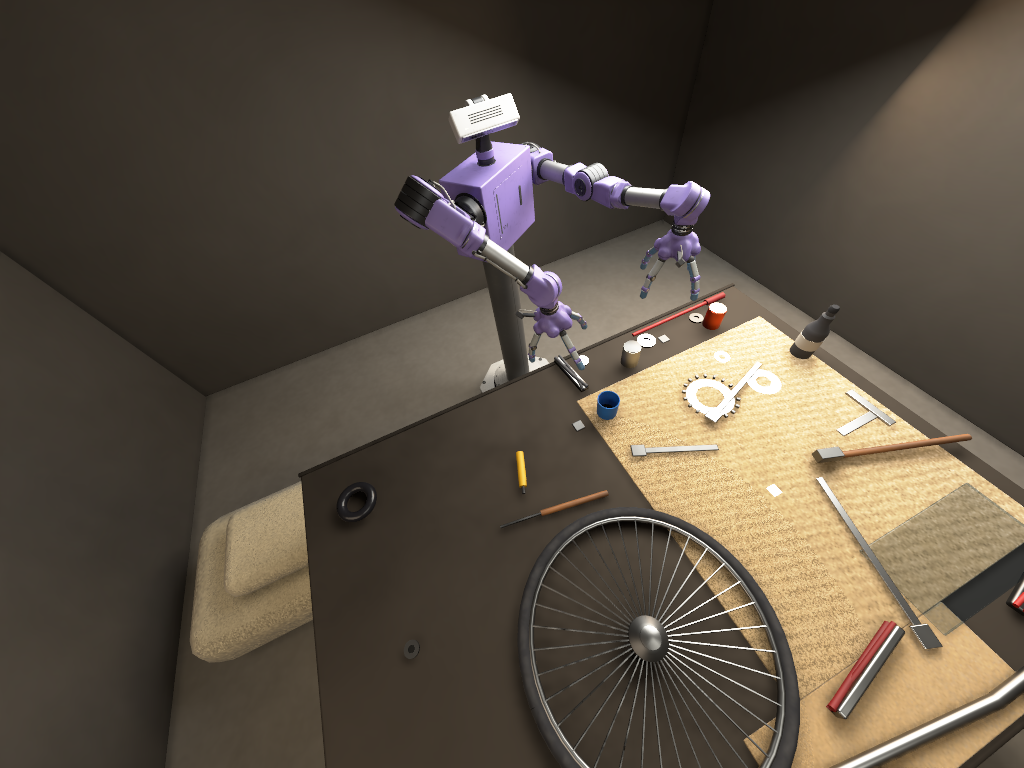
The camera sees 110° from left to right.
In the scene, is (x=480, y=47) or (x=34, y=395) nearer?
(x=34, y=395)

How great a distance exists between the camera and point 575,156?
2.620m

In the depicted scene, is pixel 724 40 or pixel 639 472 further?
pixel 724 40

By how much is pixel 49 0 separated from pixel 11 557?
206.7 centimetres

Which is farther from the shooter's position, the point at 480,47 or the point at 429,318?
the point at 429,318

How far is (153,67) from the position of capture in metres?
1.549

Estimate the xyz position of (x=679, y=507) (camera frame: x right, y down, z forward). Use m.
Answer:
(0.538, 0.397, 1.155)

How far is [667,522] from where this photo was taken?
111.2 cm

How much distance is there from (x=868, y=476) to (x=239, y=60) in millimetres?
2999

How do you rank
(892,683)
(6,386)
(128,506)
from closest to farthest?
1. (892,683)
2. (6,386)
3. (128,506)

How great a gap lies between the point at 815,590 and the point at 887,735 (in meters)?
0.287

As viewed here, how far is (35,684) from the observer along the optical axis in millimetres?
1236

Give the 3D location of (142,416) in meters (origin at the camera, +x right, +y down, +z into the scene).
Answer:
(-2.168, 0.191, 2.109)

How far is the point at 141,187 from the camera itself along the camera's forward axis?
179.3cm

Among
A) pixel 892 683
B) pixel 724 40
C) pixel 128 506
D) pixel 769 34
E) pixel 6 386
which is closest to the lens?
pixel 892 683

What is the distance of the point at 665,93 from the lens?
8.429ft

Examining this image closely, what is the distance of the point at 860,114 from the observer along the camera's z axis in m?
1.849

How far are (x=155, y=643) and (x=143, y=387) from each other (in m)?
1.435

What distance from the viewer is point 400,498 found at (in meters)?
1.293

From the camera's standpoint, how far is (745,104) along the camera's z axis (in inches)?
91.87

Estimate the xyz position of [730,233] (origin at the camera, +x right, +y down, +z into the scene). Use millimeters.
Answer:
(1710, -1178, 2813)

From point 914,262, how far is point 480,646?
274.2 centimetres

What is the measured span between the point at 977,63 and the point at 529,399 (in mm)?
2282
